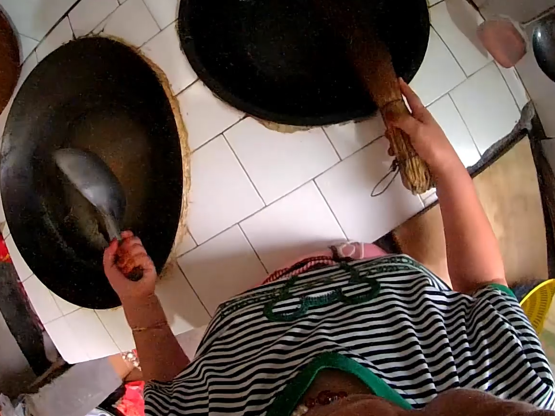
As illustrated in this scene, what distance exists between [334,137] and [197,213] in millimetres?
279

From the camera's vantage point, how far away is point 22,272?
0.615m

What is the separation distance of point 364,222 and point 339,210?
5.0cm

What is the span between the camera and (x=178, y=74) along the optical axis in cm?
49.0

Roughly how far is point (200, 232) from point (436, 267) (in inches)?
17.44

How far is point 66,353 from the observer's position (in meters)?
0.650

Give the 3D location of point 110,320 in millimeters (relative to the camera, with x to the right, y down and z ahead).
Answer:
(-398, 293, 605)

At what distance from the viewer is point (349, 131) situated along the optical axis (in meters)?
0.480

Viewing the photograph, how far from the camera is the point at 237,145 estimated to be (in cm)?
50.0

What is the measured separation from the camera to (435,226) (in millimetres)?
469

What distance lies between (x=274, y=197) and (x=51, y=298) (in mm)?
693

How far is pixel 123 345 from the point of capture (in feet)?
1.990

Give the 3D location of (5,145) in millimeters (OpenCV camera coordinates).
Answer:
(-764, -156, 555)

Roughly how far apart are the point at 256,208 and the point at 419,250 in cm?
30.3

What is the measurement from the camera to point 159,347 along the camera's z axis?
42.2cm

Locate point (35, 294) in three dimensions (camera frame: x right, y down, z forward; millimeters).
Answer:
(-694, 285, 625)

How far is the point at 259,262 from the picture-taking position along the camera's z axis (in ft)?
1.747

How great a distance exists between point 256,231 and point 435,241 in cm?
32.7
